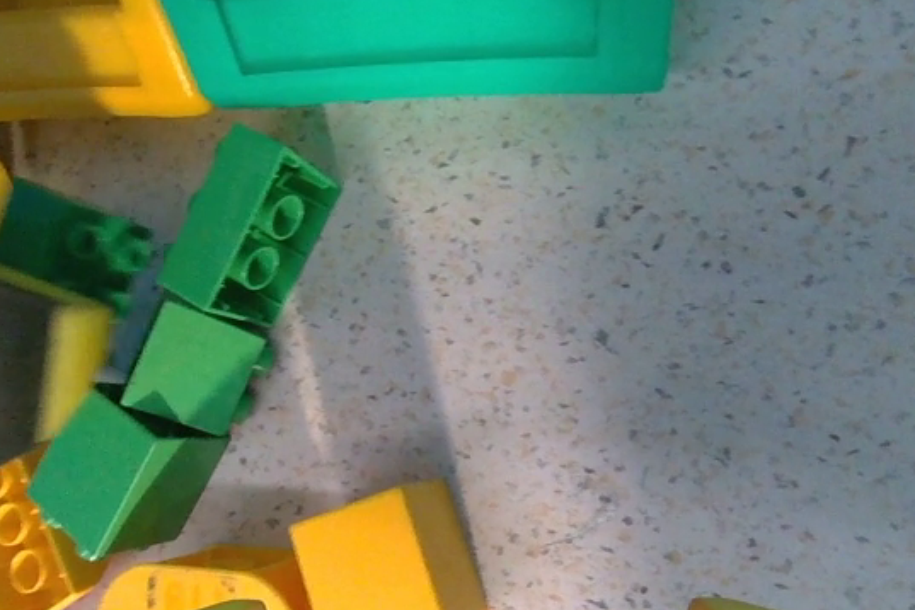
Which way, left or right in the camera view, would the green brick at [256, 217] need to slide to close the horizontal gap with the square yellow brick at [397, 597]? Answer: Right
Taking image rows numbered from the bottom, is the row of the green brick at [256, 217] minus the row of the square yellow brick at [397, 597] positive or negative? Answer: Positive
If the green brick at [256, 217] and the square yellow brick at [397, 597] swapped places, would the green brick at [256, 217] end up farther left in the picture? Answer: No
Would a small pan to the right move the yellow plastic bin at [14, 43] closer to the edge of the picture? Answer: Yes
